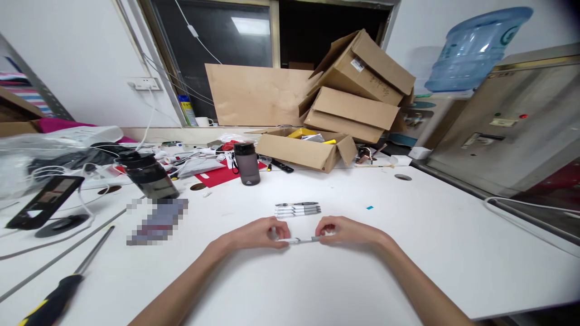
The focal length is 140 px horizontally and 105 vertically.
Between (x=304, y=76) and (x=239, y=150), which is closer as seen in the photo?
(x=239, y=150)

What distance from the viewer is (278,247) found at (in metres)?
0.307

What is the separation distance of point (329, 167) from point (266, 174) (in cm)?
30.3

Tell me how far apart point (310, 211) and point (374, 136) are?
26.75 inches

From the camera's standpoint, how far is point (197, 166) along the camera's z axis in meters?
0.642

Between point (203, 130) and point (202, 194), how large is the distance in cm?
85.4

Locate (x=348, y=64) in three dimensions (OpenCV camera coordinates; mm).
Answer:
(245, -603, 666)

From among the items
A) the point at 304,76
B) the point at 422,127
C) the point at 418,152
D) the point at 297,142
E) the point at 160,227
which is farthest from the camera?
the point at 304,76

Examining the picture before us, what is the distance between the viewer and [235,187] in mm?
560

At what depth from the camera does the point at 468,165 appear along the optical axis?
599mm

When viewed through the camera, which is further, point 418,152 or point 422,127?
point 422,127

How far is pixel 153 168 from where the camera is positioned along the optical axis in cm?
43.2

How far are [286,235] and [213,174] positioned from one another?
1.647ft

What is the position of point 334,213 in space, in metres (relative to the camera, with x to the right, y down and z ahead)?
(0.118, 0.213, 0.438)

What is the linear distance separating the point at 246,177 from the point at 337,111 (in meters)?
0.652

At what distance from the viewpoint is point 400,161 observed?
0.781 meters

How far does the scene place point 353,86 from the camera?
0.736m

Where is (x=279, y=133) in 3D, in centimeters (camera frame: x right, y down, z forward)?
(-10.1, -22.5, 87.2)

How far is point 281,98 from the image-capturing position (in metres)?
1.075

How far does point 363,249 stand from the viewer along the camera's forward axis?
31.9 cm

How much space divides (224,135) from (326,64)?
2.773 ft

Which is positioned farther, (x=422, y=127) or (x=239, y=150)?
(x=422, y=127)

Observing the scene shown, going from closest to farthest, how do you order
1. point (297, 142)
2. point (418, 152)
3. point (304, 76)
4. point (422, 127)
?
point (297, 142), point (418, 152), point (422, 127), point (304, 76)
